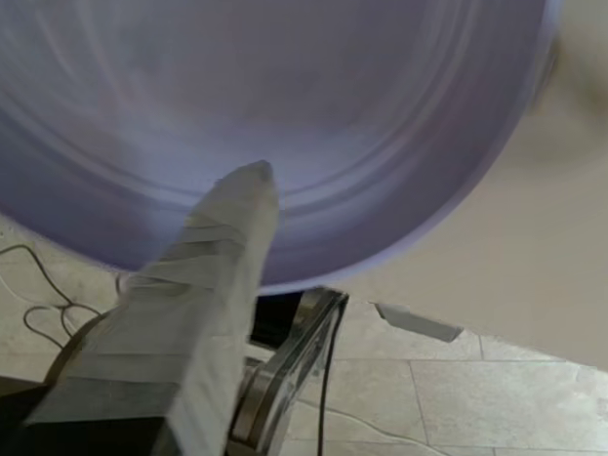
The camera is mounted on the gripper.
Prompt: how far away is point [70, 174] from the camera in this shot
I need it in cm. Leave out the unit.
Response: 21.8

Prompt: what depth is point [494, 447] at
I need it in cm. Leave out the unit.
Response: 163.9

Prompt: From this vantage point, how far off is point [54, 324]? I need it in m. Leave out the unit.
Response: 1.901

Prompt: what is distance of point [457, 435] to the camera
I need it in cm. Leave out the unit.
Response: 166.3

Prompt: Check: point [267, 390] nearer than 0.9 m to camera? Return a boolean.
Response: True

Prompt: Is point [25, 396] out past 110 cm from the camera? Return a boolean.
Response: False

